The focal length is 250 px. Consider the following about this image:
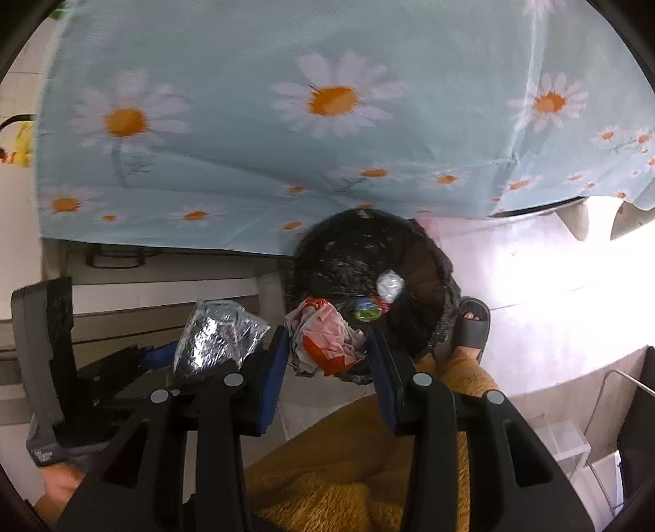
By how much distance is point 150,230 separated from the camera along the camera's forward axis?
21.0 cm

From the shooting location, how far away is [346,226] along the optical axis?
368mm

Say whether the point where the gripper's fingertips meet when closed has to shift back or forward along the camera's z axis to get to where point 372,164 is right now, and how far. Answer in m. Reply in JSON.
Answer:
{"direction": "forward", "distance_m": 0.043}

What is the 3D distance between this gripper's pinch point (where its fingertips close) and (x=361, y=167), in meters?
0.126

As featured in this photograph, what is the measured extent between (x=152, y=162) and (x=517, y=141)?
24.4 centimetres

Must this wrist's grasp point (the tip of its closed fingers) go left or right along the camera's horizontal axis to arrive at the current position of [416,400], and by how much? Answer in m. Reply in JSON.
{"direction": "right", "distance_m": 0.028}

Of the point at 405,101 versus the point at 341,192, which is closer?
the point at 405,101

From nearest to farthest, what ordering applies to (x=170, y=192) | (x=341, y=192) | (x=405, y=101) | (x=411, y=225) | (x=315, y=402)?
(x=405, y=101)
(x=170, y=192)
(x=341, y=192)
(x=411, y=225)
(x=315, y=402)

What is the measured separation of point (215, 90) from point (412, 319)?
15.68 inches

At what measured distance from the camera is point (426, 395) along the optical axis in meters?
0.066

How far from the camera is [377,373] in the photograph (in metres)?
0.092

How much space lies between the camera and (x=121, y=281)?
56.2 cm

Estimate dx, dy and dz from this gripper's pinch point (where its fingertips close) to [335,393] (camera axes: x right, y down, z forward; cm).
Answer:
(4.4, 46.1, 81.0)

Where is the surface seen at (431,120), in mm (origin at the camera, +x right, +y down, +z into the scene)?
(61, -86, 114)

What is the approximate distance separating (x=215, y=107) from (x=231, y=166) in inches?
2.41

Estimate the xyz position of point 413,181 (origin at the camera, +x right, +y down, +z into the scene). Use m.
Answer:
(0.081, -0.082, 0.209)

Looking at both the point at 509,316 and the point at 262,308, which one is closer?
the point at 509,316

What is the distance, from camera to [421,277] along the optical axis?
0.361 metres

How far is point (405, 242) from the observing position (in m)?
0.365

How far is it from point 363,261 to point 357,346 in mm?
358

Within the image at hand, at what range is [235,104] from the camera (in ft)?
0.289

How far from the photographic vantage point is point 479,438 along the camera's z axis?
0.175 feet

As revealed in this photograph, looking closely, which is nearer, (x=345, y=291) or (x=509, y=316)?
(x=345, y=291)

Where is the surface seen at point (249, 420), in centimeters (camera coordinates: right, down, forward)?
(-2.2, 4.3, 6.1)

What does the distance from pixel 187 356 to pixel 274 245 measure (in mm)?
275

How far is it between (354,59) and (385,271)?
400mm

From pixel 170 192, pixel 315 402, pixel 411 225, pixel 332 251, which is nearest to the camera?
pixel 170 192
